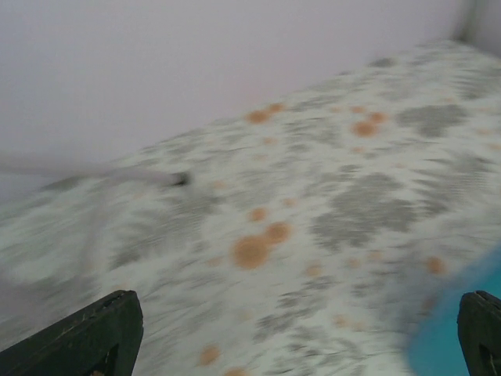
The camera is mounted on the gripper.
Moving straight along its axis, the tool tip reaches the level of the silver tripod music stand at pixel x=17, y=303 after 8.0 inches.
The arm's lateral step to align the jaws with the silver tripod music stand is 12.1 inches to the left.
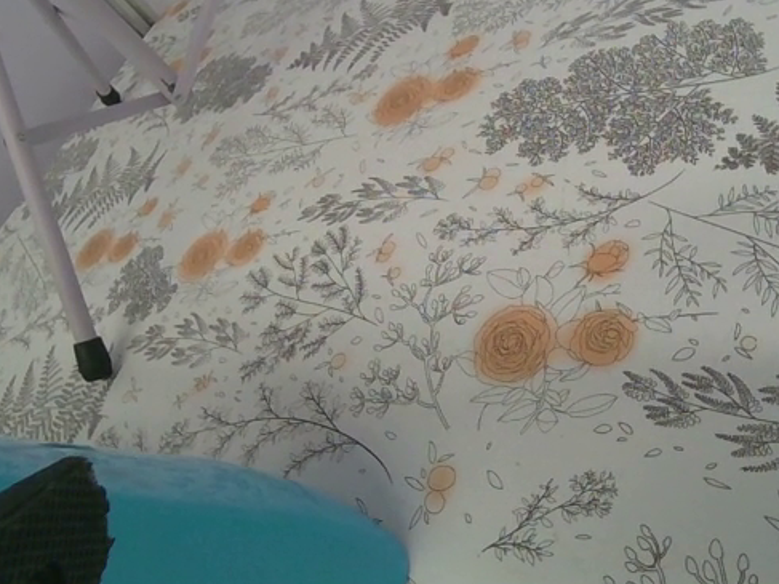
Moving straight along its axis, the tool tip reaches the level of the stand leg at pixel x=91, y=354 after 11.2 inches.
The arm's lateral step to align the jaws with the stand leg at pixel x=91, y=354 is 8.9 inches to the left.
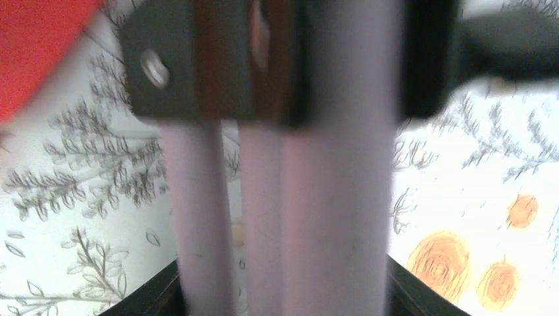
Moving straight along its axis, the tool tip reaches the level of the red sheet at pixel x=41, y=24 after 0.6 inches.
The arm's lateral step to align the jaws with the red sheet is 2.7 inches to the left.
